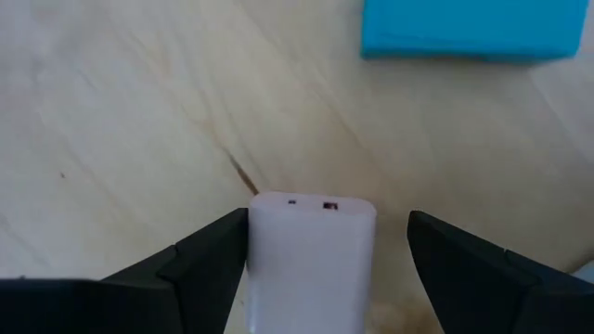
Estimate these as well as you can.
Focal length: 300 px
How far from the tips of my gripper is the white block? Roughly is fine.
Estimated at 17 mm.
